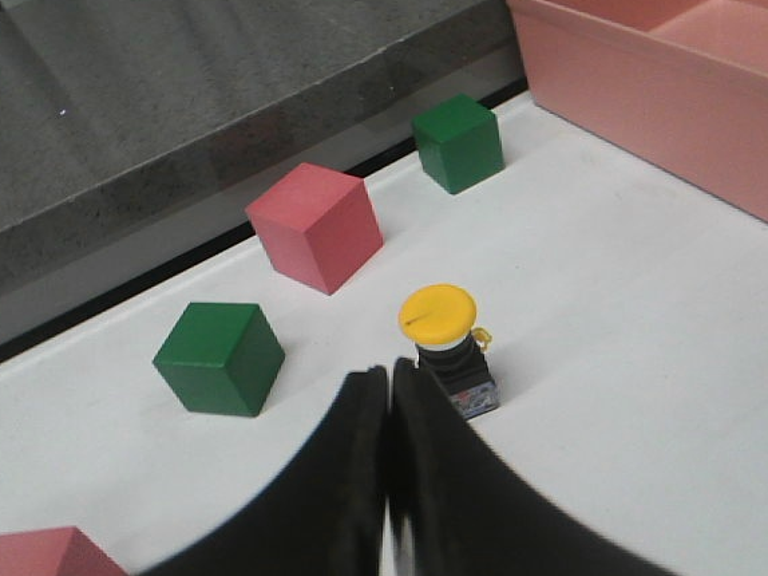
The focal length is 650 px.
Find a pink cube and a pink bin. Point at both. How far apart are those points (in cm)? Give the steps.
Pink cube: at (313, 220), depth: about 41.7 cm
Pink bin: at (685, 66), depth: about 38.1 cm
Difference across the image: about 23.5 cm
Depth difference = 41.7 - 38.1 = 3.6 cm
Distance = sqrt(difference across the image^2 + depth difference^2) = sqrt(23.5^2 + 3.6^2) = 23.8 cm
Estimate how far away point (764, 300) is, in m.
0.358
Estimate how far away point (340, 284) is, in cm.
45.2
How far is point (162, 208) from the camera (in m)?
0.473
